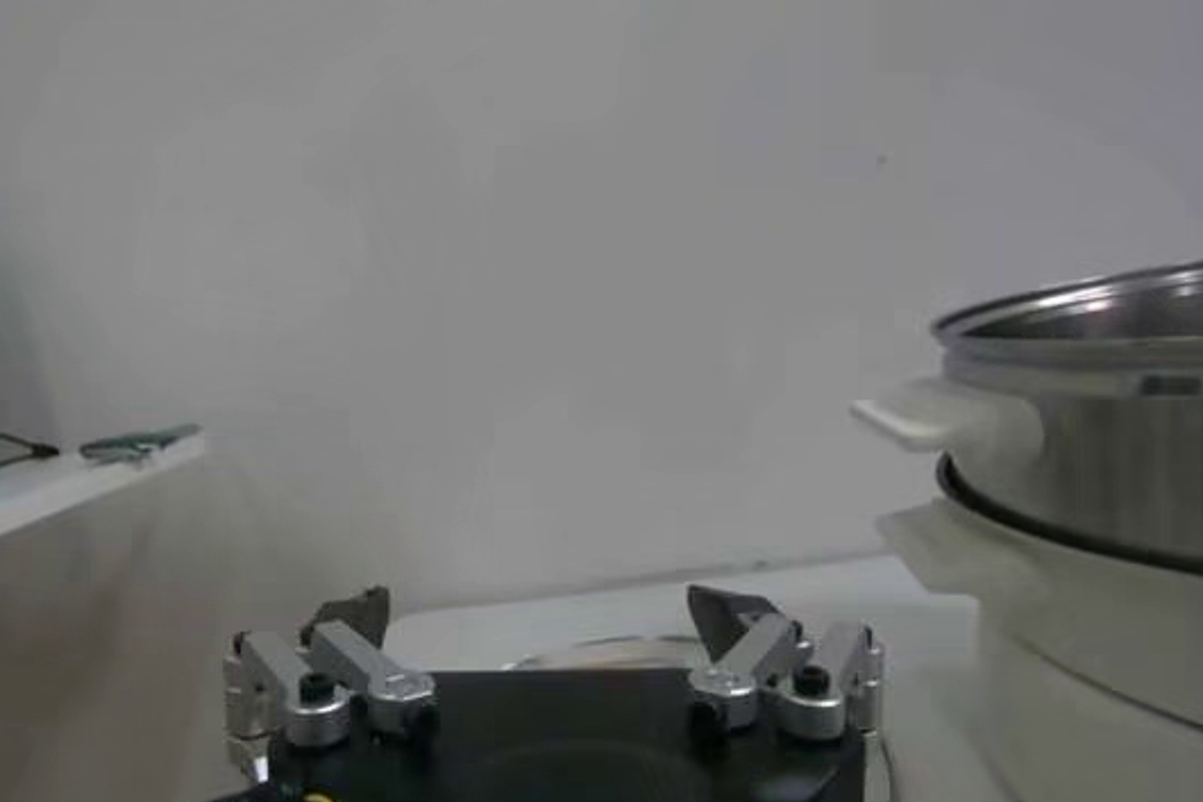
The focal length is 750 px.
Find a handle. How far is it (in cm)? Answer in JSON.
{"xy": [931, 416], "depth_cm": 29.4}
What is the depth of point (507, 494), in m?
0.689
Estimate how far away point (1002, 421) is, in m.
0.272
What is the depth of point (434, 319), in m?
0.669
